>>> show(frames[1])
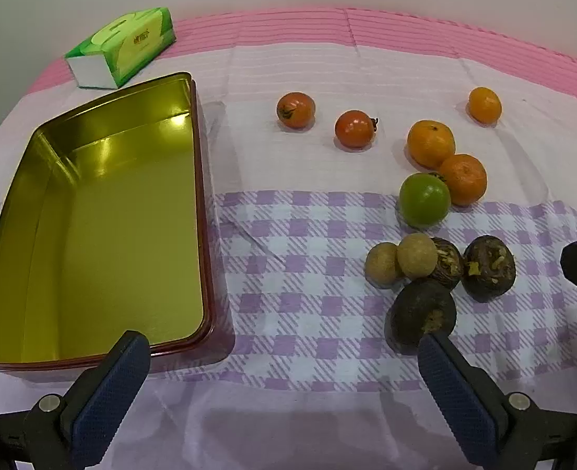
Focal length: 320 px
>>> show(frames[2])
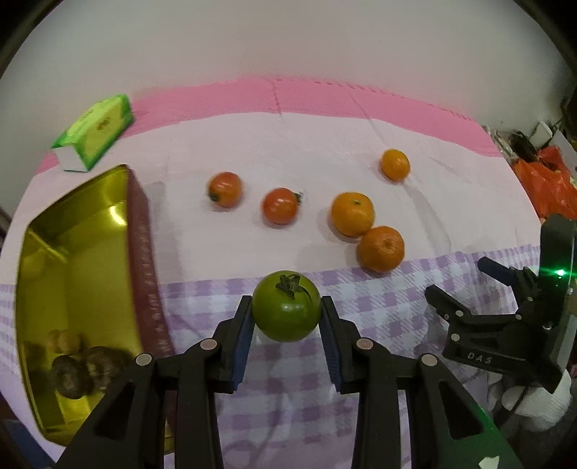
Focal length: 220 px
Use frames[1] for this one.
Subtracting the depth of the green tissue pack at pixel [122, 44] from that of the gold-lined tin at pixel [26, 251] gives -0.104 m.
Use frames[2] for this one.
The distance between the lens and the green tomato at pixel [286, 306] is 0.097 m.
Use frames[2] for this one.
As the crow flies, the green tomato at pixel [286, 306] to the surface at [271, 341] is 0.067 m.
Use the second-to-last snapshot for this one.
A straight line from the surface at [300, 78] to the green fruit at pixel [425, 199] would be 0.204 m long.
